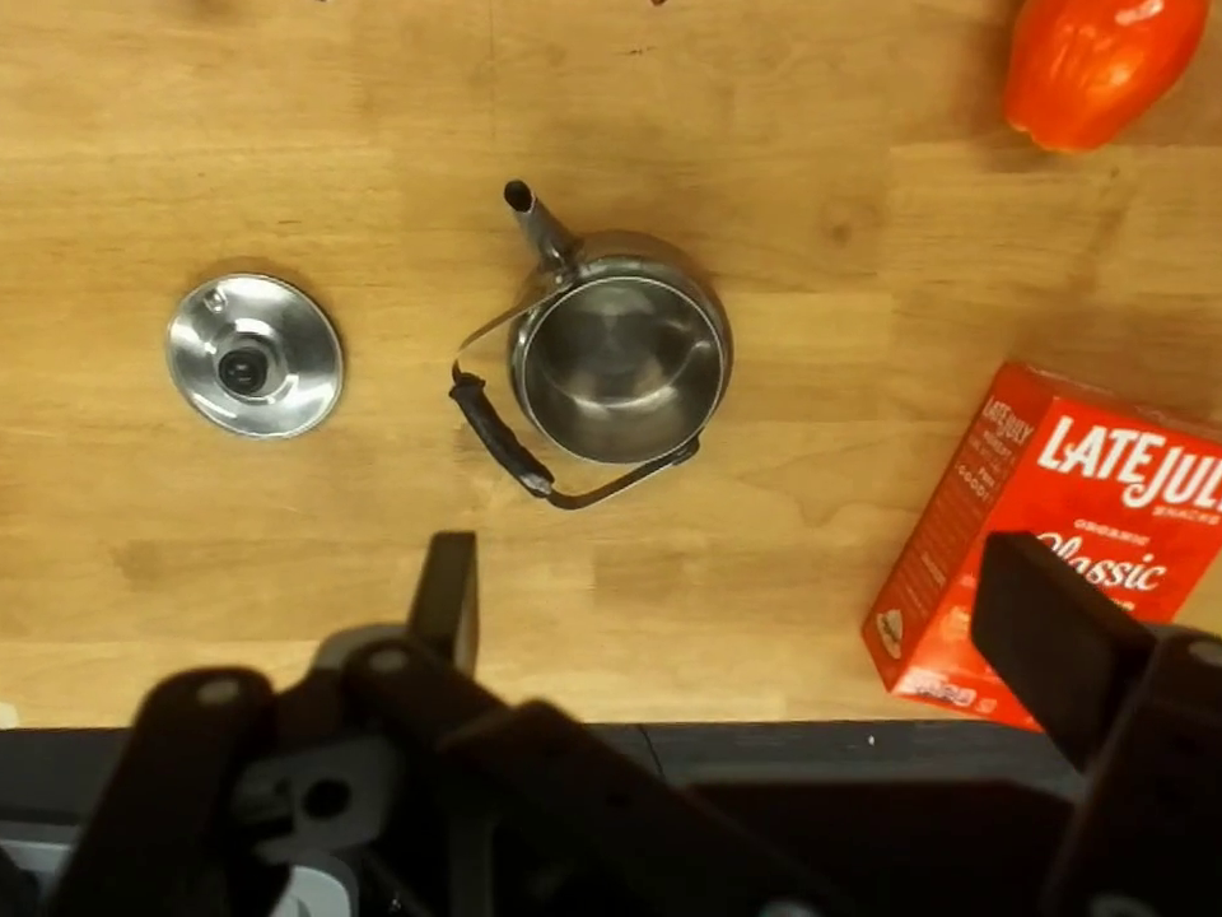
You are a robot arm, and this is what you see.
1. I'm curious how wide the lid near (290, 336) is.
95 millimetres
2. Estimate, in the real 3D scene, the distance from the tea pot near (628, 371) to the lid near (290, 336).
185 millimetres
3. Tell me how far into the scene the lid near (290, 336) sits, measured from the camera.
502 millimetres
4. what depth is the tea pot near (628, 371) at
524 millimetres
